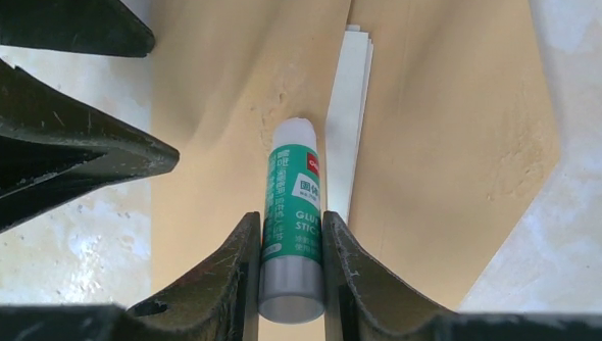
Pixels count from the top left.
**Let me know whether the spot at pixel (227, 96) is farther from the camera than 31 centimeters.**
Nope

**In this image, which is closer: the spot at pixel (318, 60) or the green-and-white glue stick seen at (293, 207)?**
The green-and-white glue stick seen at (293, 207)

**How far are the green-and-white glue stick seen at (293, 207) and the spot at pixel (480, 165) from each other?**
About 8 centimeters

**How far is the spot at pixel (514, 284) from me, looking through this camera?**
About 18 centimeters

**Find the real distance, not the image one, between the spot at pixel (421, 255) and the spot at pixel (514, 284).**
About 4 centimeters

